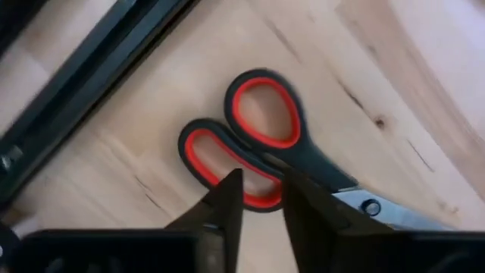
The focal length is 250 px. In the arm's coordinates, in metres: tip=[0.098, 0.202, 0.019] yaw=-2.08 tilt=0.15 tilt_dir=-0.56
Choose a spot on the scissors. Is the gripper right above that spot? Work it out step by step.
Scissors: pixel (288, 152)
Spot straight below the gripper: (262, 163)
Gap right in the image ≈ 0.015 m
Gap up in the image ≈ 0.006 m
Image right, in the arm's axes = (cos(yaw), sin(yaw)) = (cos(-2.08), sin(-2.08)) = (-0.487, -0.873)
Image up, in the arm's axes = (-sin(yaw), cos(yaw)) = (0.873, -0.487)
Move = gap right × image right + gap up × image up = 0.015 × (-0.487, -0.873) + 0.006 × (0.873, -0.487) = (-0.002, -0.016) m
New position = tip + move = (0.098, 0.202) + (-0.002, -0.016) = (0.096, 0.186) m
Length of the move = √((-0.002)² + (-0.016)²) = 0.016 m
Lined up (within 0.02 m)? 0.016 < 0.02, so yes
